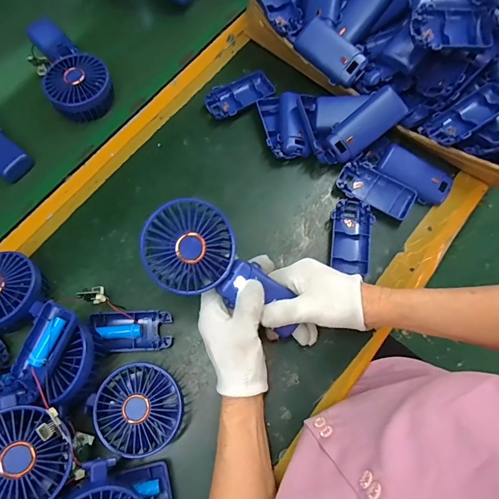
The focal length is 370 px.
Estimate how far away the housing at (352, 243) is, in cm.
45.5
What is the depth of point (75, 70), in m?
0.511
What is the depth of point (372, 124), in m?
0.448
